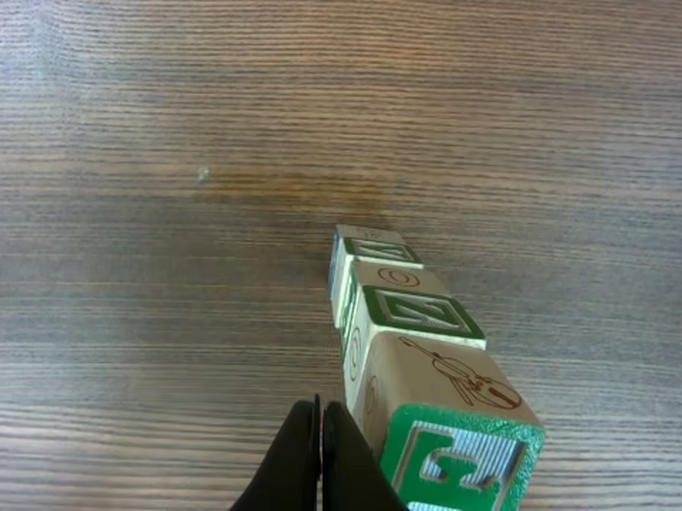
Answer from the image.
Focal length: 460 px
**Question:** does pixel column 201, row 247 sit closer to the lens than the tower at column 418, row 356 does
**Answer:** no

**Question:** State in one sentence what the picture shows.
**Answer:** The picture shows a robot gripper's view of three lettered toy blocks against a brown wood-grain surface.

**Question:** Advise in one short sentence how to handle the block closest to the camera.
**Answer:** Grip it gently by two opposite sides and move it slowly so the neighbouring blocks aren't knocked.

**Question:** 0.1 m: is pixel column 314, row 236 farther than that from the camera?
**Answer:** yes

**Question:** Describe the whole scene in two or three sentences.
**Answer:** Three wooden alphabet blocks with green-framed letters sit together in a line on or above a brown wood-grain surface. The nearest block also has a drawing of a stringed instrument on one face. Dark, pointed gripper fingers reach in from the bottom edge.

